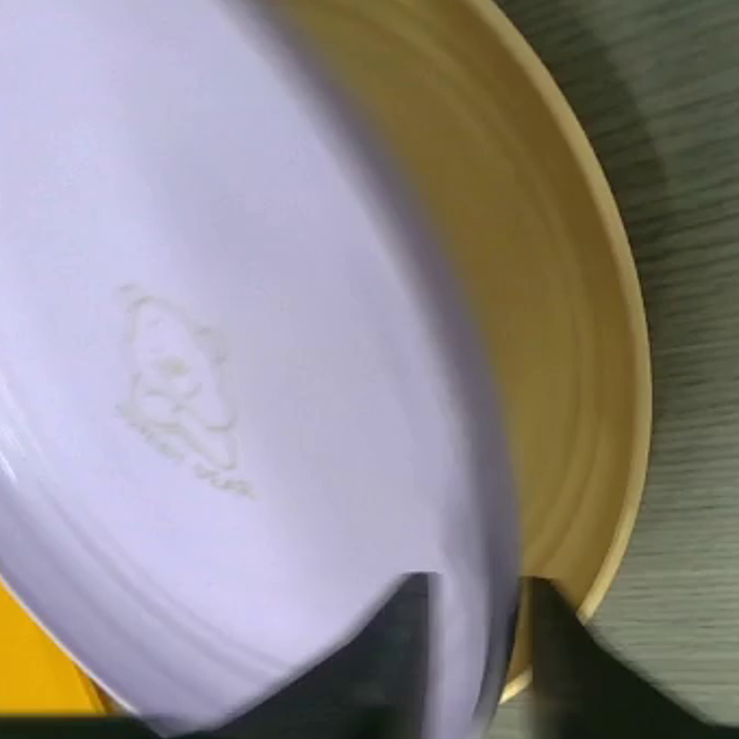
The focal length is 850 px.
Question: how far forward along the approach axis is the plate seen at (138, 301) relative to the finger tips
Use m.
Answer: 0.079m.

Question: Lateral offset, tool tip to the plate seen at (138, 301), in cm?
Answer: 8.1cm to the left, approximately.

